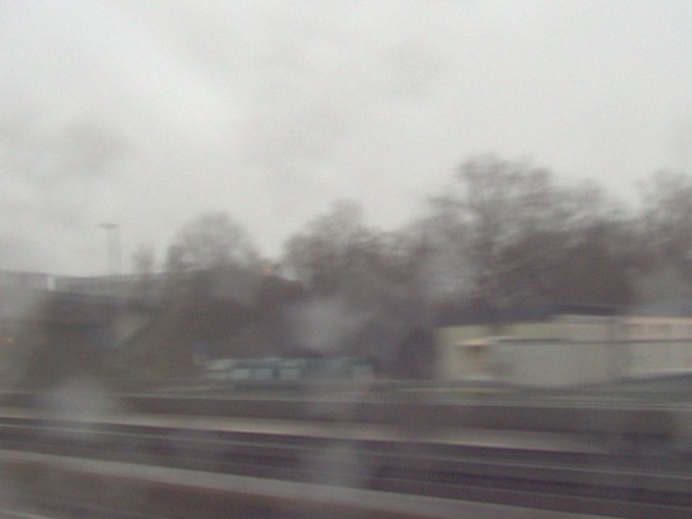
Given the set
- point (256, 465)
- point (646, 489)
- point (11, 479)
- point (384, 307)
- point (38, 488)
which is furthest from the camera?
point (384, 307)

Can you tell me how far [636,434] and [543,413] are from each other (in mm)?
710

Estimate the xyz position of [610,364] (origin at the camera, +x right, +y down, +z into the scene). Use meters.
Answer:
(1.86, 0.72, 6.45)

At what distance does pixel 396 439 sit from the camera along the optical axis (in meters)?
8.34

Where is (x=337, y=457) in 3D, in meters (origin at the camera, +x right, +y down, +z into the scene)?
(-0.07, 1.67, 7.96)

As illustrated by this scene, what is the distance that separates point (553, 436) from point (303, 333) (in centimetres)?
4106

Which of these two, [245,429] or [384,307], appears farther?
[384,307]

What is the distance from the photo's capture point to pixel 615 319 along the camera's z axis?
1828 inches

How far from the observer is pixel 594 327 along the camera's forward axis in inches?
1746

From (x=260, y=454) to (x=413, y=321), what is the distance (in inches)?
1531

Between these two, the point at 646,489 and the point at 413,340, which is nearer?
the point at 646,489

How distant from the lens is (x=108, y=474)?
12.5 metres

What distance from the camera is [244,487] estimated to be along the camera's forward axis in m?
11.5

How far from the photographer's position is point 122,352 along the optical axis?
207 feet

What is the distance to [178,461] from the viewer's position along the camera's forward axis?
9371mm

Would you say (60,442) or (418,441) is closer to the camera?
(418,441)

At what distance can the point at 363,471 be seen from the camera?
7.69m

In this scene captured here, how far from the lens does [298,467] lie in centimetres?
825

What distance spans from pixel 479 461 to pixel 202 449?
10.9 ft

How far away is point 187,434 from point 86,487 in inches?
78.9

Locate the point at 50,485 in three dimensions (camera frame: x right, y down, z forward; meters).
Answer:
(-3.48, 2.59, 10.96)

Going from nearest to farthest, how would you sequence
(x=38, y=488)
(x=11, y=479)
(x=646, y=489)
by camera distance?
1. (x=646, y=489)
2. (x=38, y=488)
3. (x=11, y=479)

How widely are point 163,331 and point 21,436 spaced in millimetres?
53973
